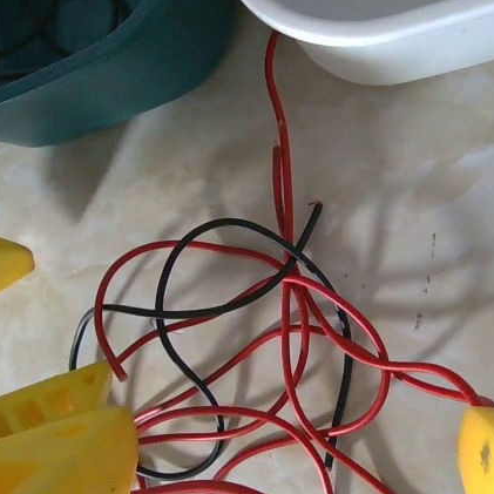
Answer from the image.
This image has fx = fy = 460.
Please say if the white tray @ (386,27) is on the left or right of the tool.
right
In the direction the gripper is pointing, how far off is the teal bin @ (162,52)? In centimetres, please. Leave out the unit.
11.3
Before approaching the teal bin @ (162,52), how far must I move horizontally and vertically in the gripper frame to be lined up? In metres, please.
left by 0.048, up by 0.067
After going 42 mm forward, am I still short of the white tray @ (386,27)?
Yes
